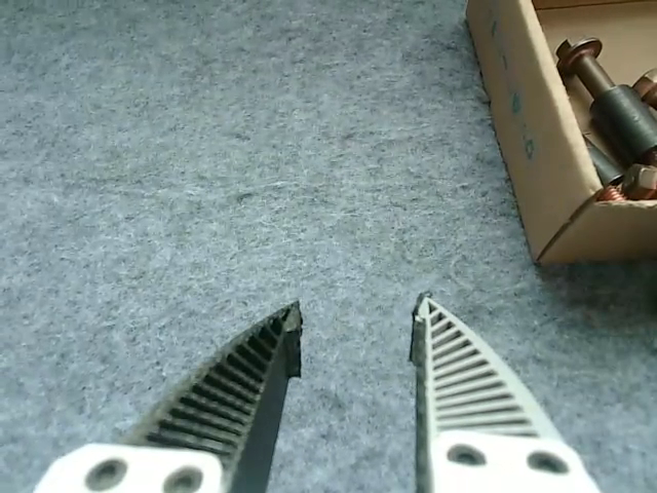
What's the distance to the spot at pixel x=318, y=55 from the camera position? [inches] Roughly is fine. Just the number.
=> 10
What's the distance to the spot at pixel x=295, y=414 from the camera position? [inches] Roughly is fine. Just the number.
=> 7
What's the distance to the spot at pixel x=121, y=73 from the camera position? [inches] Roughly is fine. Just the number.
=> 10
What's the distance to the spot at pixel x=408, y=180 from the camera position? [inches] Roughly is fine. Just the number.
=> 8
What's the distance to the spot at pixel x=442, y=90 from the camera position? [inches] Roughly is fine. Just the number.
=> 9
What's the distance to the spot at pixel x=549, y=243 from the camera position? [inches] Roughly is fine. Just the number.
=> 7
